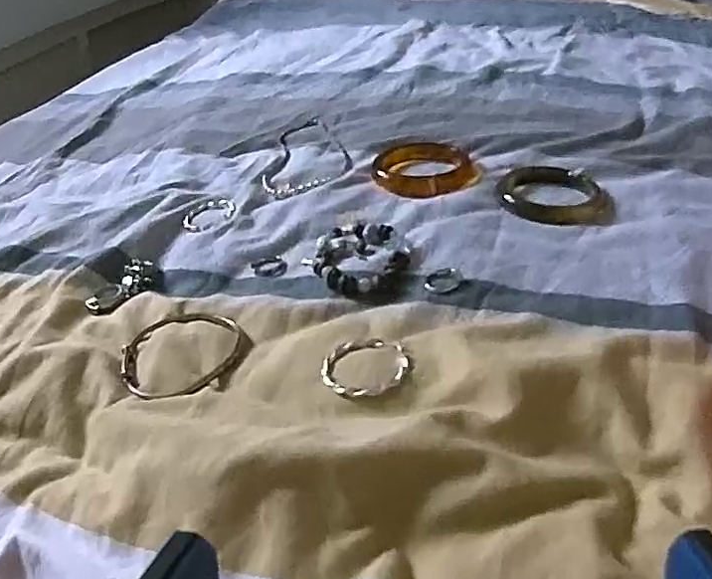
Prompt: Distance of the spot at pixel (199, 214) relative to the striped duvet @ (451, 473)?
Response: around 31.0 cm

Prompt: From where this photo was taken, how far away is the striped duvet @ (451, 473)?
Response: around 21.8 cm

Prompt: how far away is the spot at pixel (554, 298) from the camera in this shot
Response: around 31.3 cm

